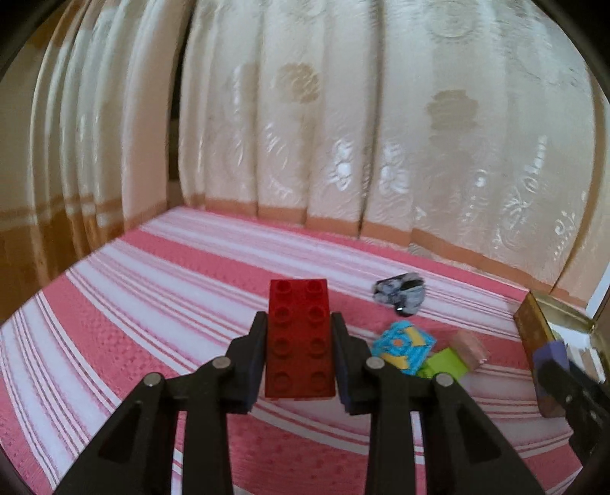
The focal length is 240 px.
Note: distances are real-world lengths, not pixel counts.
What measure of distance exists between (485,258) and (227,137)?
1.760 ft

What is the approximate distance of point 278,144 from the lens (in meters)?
0.358

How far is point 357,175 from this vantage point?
1.125 ft

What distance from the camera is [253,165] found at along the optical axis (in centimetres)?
39.0

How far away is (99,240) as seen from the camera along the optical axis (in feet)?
1.569

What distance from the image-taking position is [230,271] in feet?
0.936

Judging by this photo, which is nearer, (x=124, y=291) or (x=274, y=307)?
(x=274, y=307)

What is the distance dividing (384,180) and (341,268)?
15.3cm

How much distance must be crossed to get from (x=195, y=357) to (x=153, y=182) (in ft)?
1.249

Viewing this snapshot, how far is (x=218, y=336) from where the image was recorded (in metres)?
0.196

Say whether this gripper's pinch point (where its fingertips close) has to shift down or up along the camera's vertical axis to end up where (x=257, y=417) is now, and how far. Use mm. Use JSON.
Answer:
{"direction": "down", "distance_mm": 76}

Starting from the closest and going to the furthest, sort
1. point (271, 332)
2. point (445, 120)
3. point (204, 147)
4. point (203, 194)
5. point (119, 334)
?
point (271, 332) < point (119, 334) < point (445, 120) < point (204, 147) < point (203, 194)

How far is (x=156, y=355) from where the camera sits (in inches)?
6.42

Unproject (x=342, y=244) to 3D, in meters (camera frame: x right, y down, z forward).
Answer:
(0.074, -0.026, 0.381)

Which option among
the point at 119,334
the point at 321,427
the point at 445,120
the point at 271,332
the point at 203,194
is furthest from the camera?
the point at 203,194

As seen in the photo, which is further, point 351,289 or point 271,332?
point 351,289

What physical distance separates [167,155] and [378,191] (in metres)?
0.438

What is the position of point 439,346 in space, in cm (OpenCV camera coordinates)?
(15.0, 9.2, 20.5)

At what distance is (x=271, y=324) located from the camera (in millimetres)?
106

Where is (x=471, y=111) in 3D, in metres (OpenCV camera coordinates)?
(0.268, -0.230, 0.228)

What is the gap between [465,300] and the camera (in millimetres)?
275

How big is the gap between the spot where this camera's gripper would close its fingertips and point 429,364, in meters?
0.115

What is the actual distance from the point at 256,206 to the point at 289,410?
0.367 metres

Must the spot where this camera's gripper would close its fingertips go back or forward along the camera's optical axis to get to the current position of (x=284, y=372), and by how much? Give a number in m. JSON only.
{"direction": "back", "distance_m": 0.038}

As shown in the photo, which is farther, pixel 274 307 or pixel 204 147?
pixel 204 147

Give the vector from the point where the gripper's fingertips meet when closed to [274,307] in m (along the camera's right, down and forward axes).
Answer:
(-0.011, -0.011, -0.018)

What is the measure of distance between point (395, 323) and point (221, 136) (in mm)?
400
